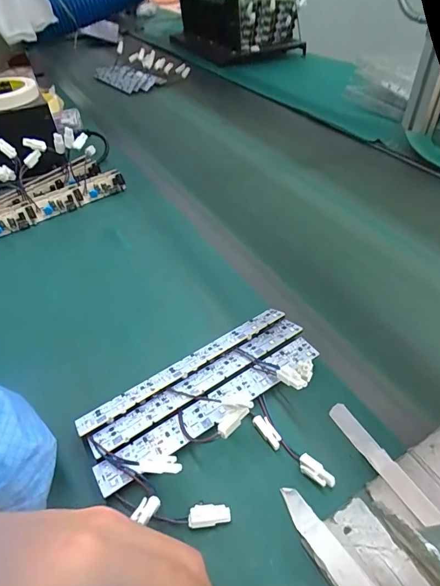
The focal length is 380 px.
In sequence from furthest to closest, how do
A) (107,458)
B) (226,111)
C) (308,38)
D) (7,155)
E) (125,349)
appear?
(308,38), (226,111), (125,349), (7,155), (107,458)

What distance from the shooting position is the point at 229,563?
23.9 centimetres

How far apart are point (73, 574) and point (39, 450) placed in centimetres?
8.5

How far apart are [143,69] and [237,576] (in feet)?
3.428

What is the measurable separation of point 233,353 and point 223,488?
0.103 m

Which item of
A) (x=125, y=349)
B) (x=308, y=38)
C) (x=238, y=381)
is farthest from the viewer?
(x=308, y=38)

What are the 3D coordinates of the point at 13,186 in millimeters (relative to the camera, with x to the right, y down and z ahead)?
(-263, -136, 492)

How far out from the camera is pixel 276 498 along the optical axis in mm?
259

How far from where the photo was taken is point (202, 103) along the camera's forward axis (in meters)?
0.838

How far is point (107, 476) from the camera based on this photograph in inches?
10.48

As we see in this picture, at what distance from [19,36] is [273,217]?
0.817 m

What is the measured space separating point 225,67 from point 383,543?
111.8cm

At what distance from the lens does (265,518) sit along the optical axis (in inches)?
9.94

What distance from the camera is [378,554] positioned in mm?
234

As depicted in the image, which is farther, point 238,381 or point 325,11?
point 325,11

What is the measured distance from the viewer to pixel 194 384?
0.309 m

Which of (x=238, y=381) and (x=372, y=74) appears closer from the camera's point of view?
(x=238, y=381)

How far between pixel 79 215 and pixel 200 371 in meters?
0.320

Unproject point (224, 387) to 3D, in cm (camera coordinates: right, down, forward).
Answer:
(0.3, 7.5, 30.8)

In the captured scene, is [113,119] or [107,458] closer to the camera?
[107,458]

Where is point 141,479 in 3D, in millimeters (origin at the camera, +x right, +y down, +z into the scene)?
(-53, 127, 266)

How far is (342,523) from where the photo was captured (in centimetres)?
24.5

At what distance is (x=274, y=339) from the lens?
0.338m
